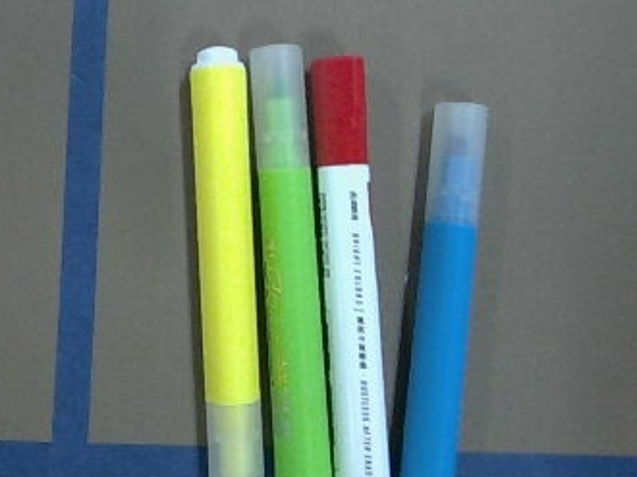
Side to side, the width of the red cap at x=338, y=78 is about 0.6 inches.
